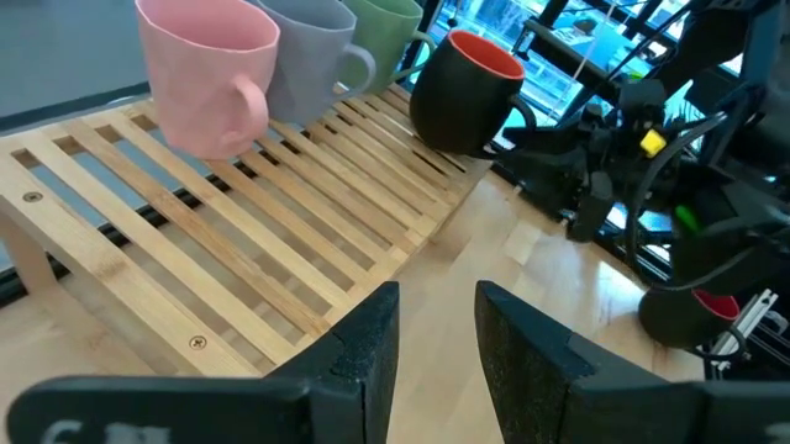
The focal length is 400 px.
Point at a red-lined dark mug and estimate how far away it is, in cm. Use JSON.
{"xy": [464, 96], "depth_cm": 38.1}
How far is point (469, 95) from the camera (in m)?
0.380
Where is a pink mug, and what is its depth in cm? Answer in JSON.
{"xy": [204, 121], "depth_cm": 28.0}
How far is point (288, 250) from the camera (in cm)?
28.6
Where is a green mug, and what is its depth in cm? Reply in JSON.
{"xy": [388, 17], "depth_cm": 40.1}
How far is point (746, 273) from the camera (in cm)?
29.9
